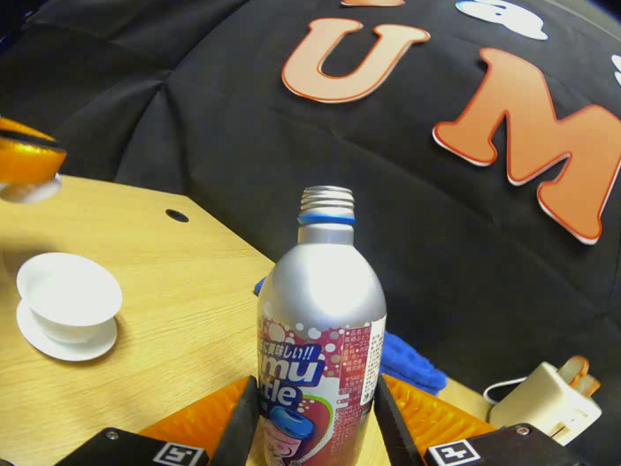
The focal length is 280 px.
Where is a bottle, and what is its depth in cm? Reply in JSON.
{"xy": [320, 312], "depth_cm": 10.3}
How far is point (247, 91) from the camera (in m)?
0.50
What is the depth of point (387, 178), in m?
0.43
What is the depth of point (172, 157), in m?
0.58
